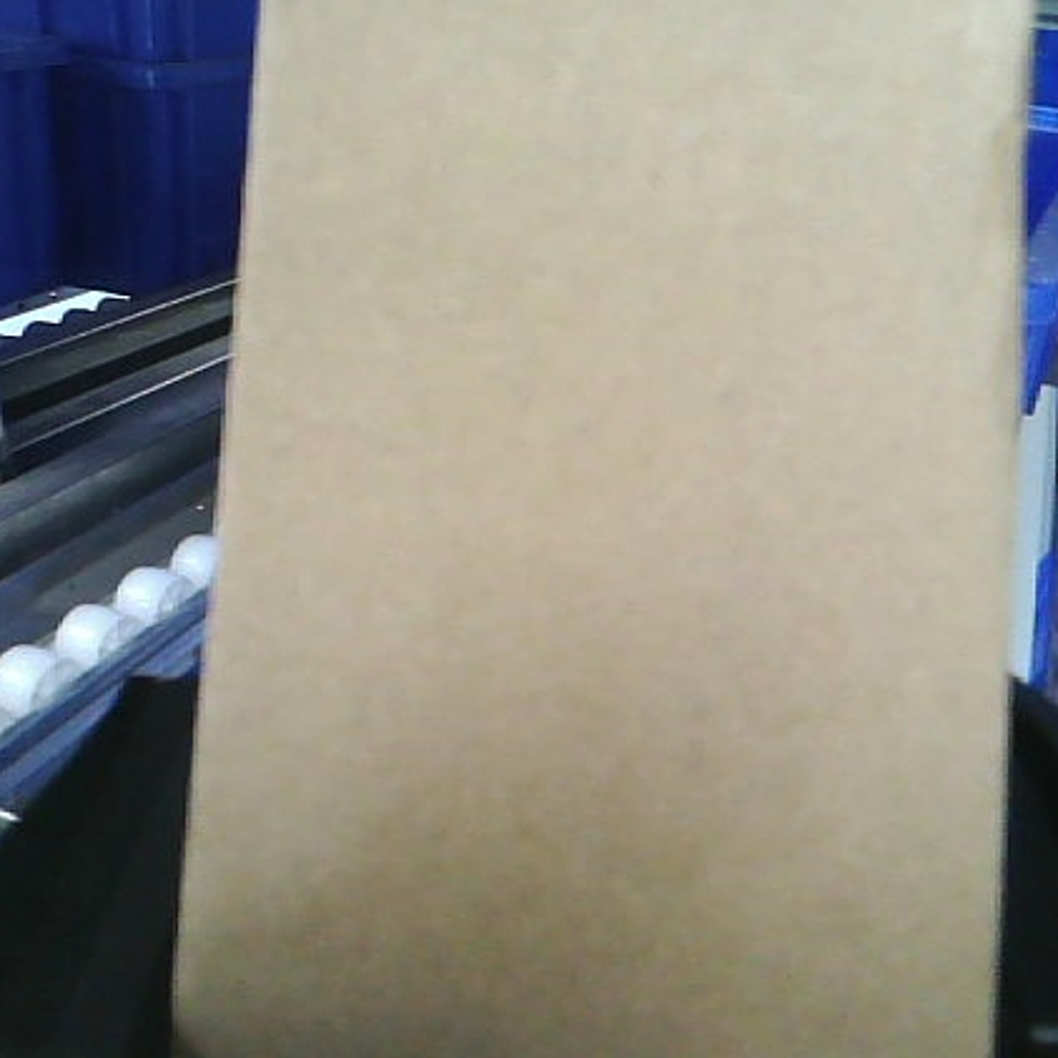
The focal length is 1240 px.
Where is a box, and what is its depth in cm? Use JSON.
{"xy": [623, 460], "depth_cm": 8.2}
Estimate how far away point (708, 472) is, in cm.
8.1
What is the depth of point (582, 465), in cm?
8.3
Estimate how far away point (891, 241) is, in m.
0.081
